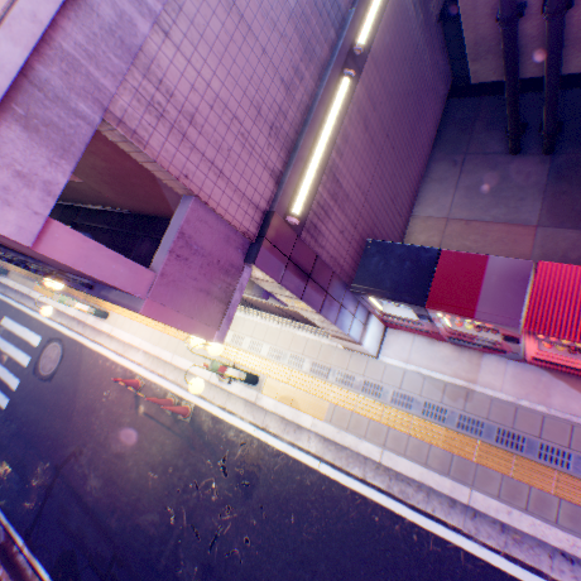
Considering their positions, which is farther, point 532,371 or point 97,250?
point 532,371

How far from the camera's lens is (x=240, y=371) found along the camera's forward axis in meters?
9.22

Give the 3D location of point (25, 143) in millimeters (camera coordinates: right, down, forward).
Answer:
(-1666, -928, 2329)

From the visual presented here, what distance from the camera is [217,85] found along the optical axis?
3540 millimetres

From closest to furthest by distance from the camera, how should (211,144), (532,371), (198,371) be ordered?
(211,144), (532,371), (198,371)

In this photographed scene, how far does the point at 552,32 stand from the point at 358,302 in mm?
4634

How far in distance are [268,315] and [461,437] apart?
14.4ft

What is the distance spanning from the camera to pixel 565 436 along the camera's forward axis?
640 cm

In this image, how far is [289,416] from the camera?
329 inches

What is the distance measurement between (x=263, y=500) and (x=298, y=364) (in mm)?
2666

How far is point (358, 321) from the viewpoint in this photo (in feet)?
23.1

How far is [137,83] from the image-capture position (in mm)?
2875

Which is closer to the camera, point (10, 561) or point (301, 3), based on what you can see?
point (301, 3)

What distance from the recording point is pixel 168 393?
1018 centimetres

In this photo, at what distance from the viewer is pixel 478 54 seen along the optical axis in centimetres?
663

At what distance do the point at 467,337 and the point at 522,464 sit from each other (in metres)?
1.93

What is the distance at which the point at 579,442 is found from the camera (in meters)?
6.31

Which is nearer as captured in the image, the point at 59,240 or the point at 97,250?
the point at 59,240

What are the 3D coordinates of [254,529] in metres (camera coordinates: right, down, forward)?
(-0.74, 4.51, 8.15)

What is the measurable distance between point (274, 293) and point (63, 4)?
3.96 m

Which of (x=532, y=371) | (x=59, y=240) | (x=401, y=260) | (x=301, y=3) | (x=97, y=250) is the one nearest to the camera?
(x=59, y=240)

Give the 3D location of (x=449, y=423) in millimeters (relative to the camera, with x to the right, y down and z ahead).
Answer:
(2543, 2124, 7091)

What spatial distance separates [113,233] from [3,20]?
160 inches
